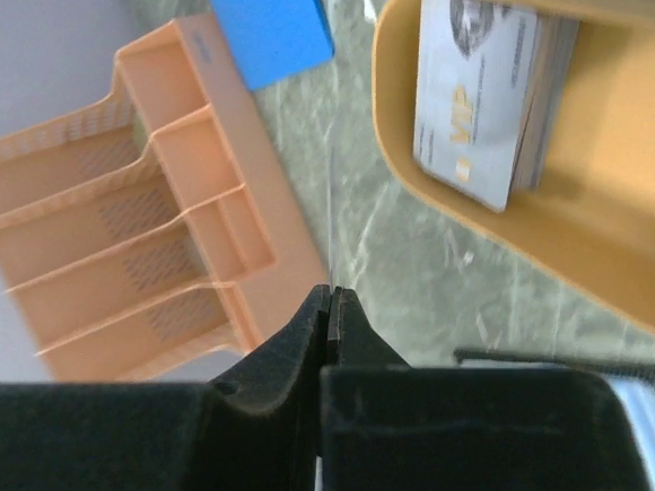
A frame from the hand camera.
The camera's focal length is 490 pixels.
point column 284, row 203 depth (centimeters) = 48
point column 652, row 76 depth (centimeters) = 17
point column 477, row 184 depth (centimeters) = 23
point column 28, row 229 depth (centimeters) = 65
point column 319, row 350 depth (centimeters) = 10
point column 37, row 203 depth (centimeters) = 60
